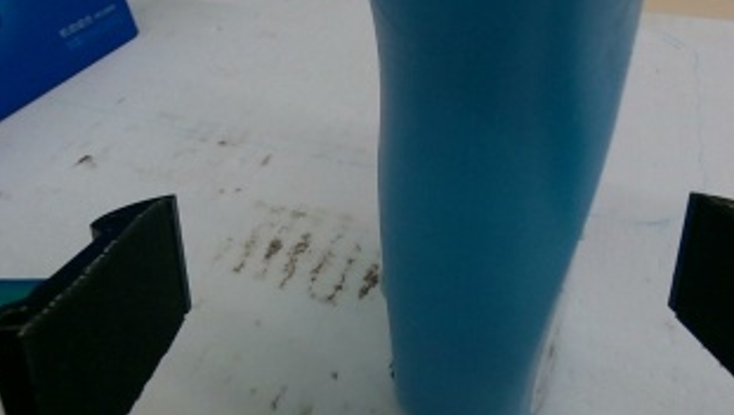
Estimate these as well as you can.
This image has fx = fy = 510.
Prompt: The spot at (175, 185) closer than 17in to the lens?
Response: Yes

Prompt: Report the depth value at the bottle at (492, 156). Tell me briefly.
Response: 3.2in, roughly.

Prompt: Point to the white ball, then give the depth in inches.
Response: I don't see the white ball anywhere in the frame.

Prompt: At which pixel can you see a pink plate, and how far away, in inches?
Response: This image doesn't seem to have a pink plate in it.

